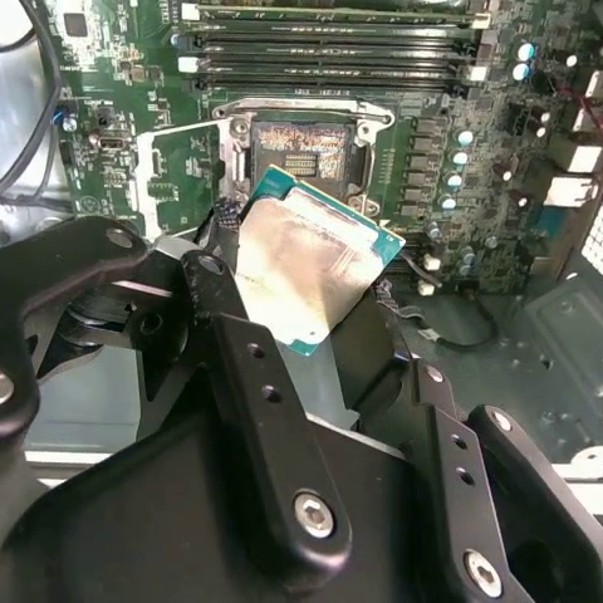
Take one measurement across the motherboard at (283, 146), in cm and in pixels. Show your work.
True size ≈ 30.0 cm
Opposite edges: (60, 146), (602, 146)
Apparent size = 602 - 60 = 542 px
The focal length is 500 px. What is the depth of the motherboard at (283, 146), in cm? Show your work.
Distance from the camera = focal length · true size / apparent size = 500 · 30.0 / 542 = 27.7 cm
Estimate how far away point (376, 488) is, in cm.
8.1
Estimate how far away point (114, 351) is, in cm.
30.0
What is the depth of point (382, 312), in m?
0.138
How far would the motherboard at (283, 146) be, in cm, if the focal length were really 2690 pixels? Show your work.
Distance from the camera = focal length · true size / apparent size = 2690 · 30.0 / 542 = 148.9 cm
